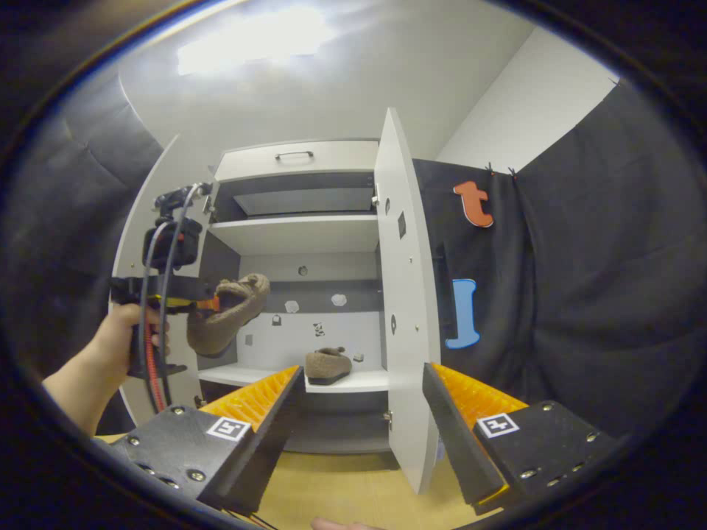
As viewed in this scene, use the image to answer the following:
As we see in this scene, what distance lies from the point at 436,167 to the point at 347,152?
24.61 inches

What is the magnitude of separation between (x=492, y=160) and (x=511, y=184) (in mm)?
425

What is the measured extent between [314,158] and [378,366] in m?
0.779

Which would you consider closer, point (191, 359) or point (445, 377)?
point (445, 377)

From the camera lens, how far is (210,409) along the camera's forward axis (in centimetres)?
7.5

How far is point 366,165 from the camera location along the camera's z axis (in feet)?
2.076

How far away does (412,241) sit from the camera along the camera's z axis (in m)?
0.303

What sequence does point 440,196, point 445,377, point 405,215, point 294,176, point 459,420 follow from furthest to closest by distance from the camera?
point 440,196
point 294,176
point 405,215
point 445,377
point 459,420

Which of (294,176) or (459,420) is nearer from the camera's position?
(459,420)

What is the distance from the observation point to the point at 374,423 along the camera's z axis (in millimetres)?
601

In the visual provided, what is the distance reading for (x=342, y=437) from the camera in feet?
1.710

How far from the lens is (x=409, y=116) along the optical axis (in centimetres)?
165.4

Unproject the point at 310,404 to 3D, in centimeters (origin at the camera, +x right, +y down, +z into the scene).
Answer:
(-14.9, 52.4, 64.7)

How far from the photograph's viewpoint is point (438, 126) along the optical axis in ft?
5.755

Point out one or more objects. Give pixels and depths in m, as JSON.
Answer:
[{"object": "shoe cabinet", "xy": [299, 235], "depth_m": 0.686}]

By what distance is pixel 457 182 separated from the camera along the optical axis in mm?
1030

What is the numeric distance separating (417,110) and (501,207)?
1344 millimetres

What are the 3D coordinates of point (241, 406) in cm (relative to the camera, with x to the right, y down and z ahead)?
(-5.6, 7.7, 8.5)
